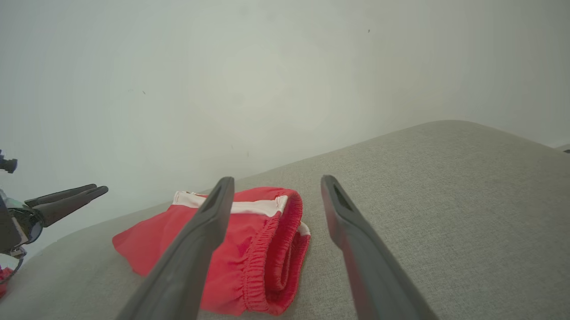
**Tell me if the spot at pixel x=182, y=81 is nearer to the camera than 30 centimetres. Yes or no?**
no

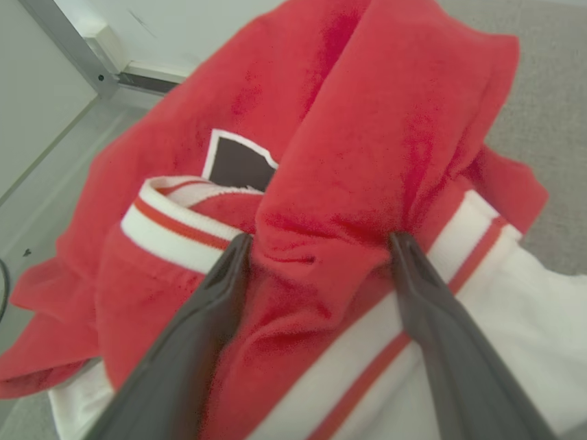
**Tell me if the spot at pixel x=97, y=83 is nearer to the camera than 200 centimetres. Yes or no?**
yes

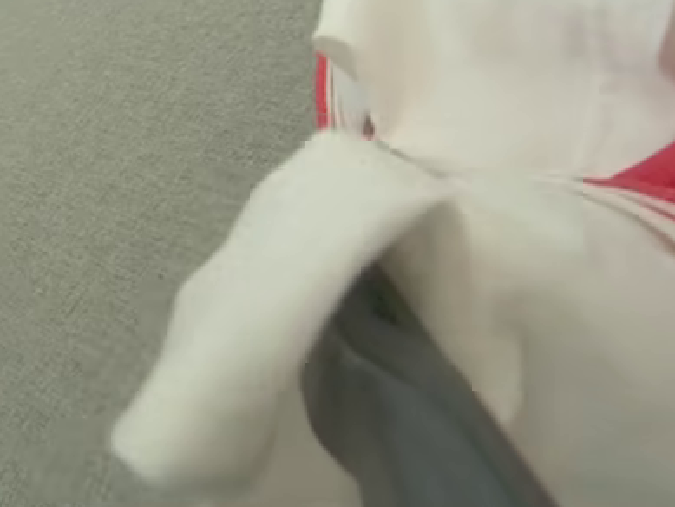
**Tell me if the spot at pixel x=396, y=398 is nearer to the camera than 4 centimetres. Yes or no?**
no

